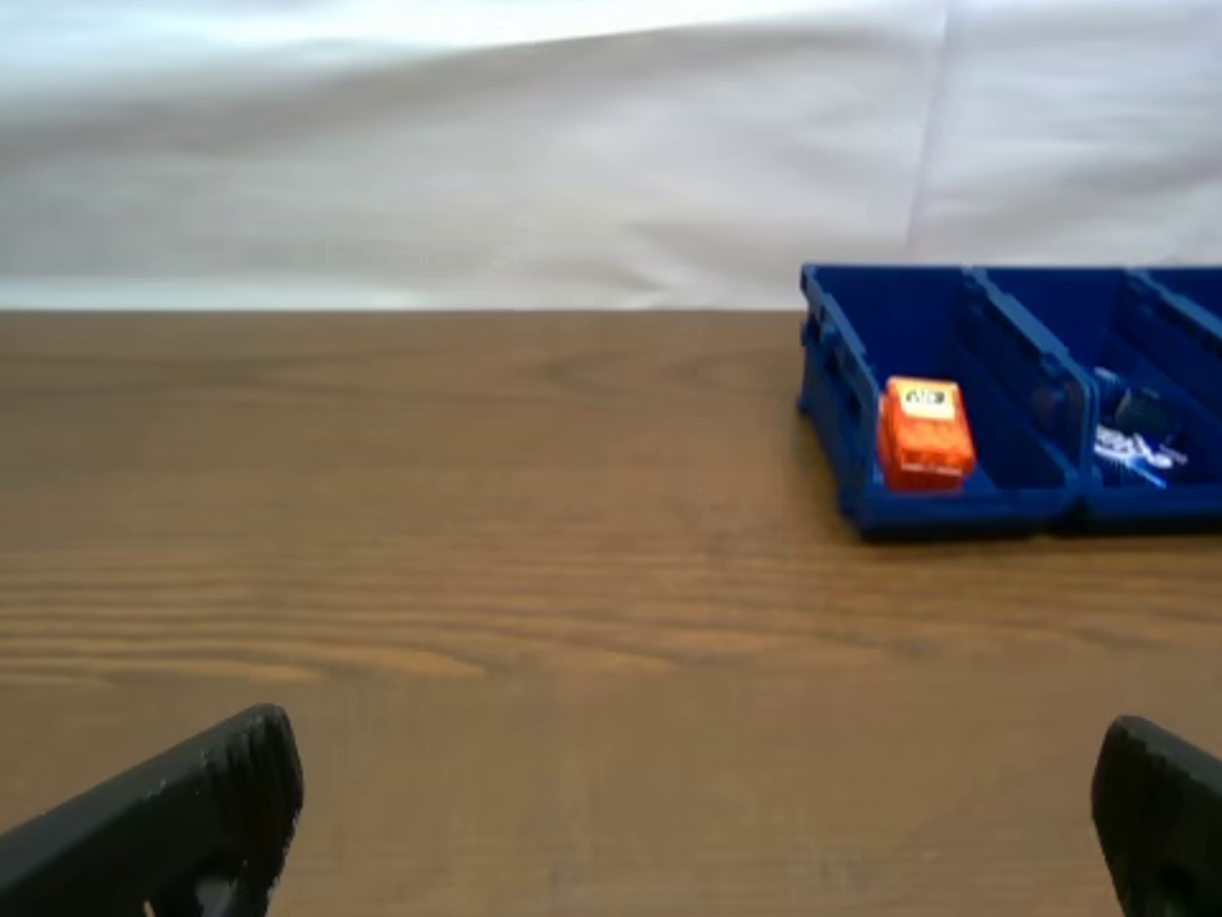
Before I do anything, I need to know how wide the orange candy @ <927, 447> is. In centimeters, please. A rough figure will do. Looks like 4 centimeters.
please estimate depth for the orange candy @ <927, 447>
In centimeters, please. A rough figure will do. It's about 38 centimeters away.
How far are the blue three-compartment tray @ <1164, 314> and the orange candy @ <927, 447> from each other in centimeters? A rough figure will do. It comes to 18 centimeters.
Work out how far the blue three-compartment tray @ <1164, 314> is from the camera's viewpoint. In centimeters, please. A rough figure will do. Roughly 44 centimeters.
